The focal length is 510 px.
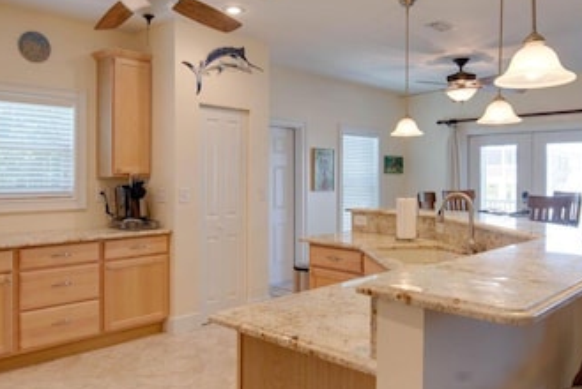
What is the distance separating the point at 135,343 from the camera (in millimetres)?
4097

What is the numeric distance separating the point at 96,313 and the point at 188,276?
820 millimetres

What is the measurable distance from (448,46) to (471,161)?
2560mm

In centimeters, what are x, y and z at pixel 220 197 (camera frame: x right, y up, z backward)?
(-66, -2, -471)

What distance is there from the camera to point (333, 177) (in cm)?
661

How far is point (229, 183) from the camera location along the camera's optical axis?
478cm

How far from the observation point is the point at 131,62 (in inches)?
168

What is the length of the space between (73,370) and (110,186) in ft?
5.29

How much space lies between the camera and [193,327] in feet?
14.5

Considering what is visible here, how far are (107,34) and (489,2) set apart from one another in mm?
3184

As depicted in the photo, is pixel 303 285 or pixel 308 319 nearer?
pixel 308 319

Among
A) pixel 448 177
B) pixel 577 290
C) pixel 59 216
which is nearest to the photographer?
pixel 577 290

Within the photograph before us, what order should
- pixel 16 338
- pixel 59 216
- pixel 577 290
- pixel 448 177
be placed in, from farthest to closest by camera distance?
pixel 448 177
pixel 59 216
pixel 16 338
pixel 577 290

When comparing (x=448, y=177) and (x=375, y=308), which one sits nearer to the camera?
(x=375, y=308)

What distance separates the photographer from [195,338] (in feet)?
13.7

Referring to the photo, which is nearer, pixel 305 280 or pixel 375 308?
pixel 375 308

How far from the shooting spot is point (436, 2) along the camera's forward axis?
375 cm

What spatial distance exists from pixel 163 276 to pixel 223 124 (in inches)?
58.4

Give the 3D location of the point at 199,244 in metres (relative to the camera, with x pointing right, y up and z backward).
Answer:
(-0.82, -0.44, -4.49)

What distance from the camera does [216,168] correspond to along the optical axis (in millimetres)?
4668

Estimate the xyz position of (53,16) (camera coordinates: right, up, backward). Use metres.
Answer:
(-1.94, 1.46, -4.10)

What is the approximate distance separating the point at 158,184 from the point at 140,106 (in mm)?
691

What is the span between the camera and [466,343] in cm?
127
